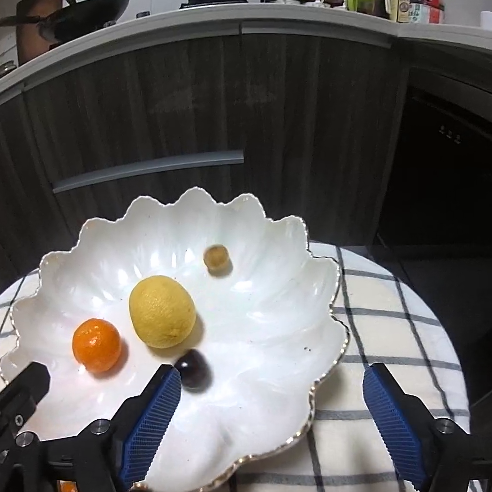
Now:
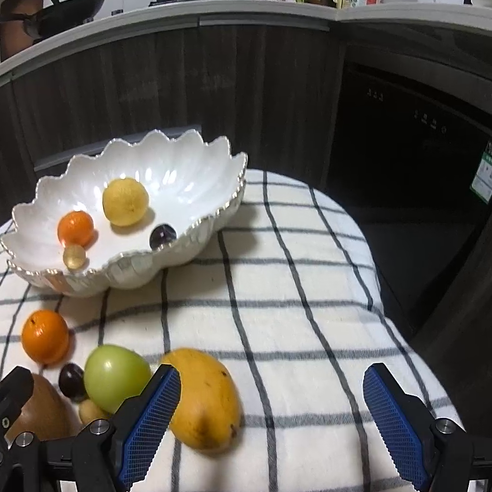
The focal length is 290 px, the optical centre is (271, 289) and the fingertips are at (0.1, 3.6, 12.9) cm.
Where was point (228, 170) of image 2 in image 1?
[307, 272]
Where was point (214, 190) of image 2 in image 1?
[289, 299]
